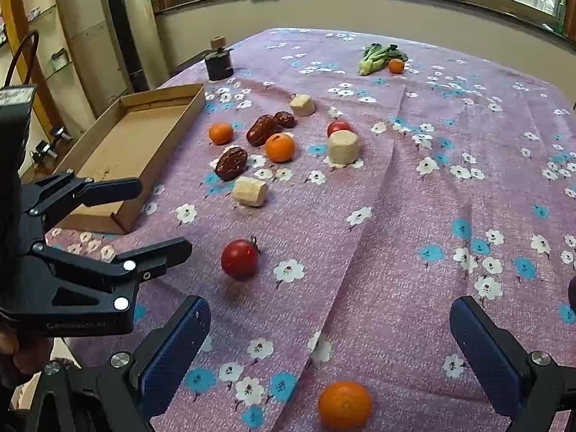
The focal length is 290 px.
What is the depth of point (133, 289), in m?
0.12
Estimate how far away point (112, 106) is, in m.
0.42
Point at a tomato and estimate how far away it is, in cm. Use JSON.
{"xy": [240, 257], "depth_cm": 22.2}
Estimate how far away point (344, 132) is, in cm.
32.1
